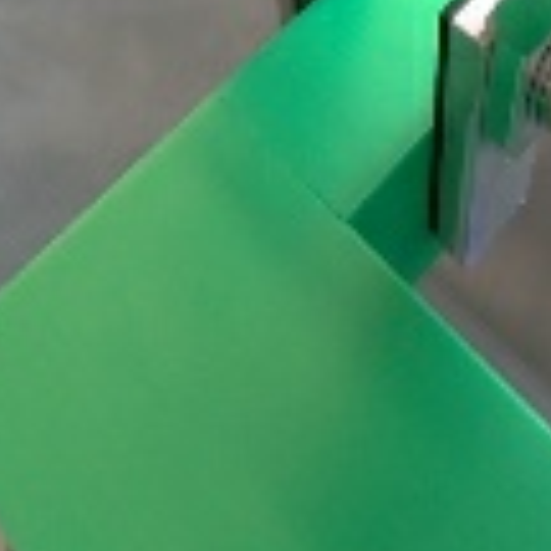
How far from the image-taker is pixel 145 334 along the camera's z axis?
11.0 cm

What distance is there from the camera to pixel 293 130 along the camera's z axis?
0.408 ft

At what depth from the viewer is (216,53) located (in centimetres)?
55.3

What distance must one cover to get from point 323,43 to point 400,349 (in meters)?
0.046

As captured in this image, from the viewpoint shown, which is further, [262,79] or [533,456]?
[262,79]

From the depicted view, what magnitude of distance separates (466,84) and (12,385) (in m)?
0.069

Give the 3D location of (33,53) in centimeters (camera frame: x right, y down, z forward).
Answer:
(-13.0, -9.1, 45.1)

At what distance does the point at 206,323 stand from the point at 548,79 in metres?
0.054

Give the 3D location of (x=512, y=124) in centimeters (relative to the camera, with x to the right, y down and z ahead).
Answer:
(3.5, -1.7, 11.4)

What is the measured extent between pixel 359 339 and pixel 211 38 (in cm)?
46.5

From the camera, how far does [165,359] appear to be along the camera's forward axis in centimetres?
10.8

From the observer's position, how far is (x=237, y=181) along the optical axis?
0.121m

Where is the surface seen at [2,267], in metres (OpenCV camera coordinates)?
(-0.135, -0.003, 0.413)

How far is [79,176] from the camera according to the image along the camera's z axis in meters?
0.455

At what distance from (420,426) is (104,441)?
0.040 metres

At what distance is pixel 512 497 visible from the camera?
9.4 cm

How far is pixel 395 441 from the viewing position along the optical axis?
0.099 m

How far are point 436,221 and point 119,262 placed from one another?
0.053 m

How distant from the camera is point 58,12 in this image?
1.535 feet
